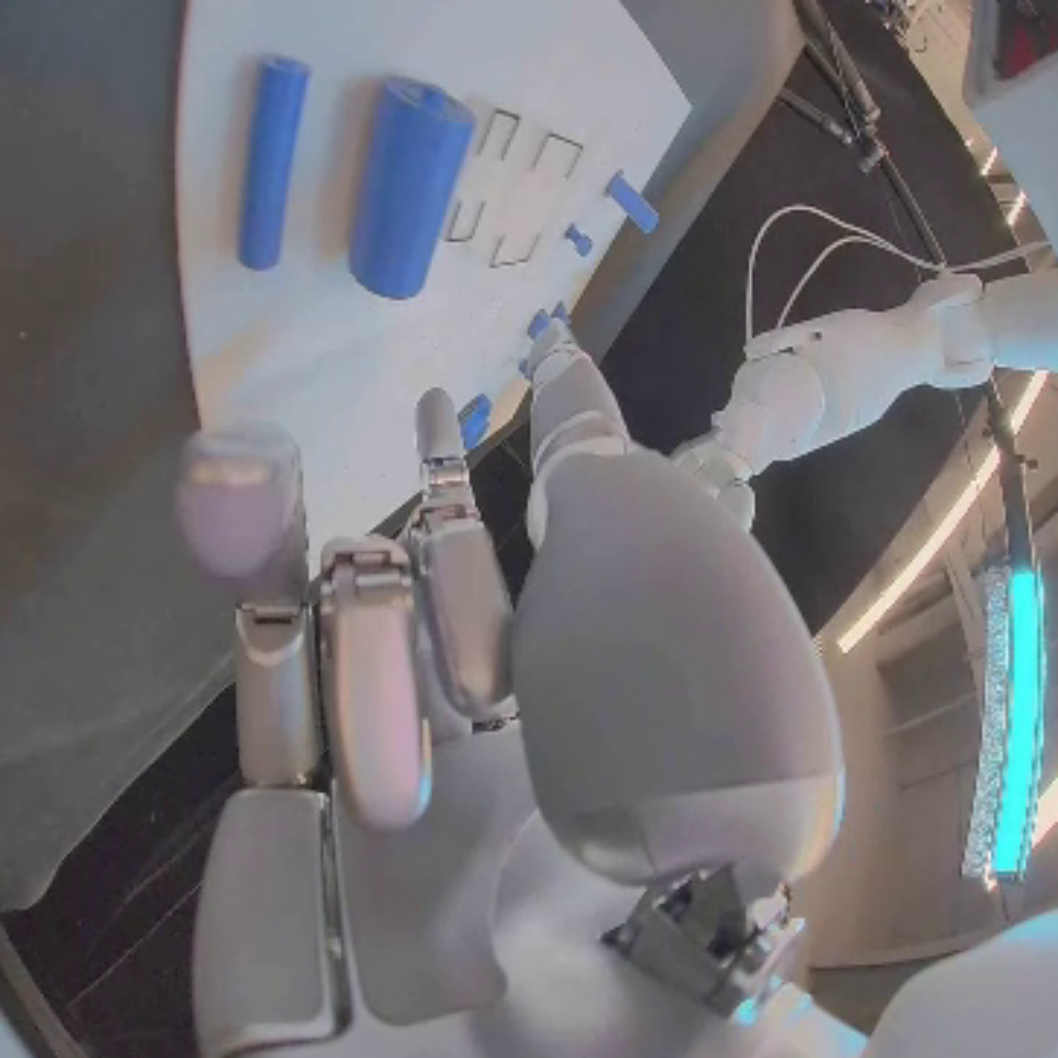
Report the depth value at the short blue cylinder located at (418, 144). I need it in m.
It's about 0.095 m away.

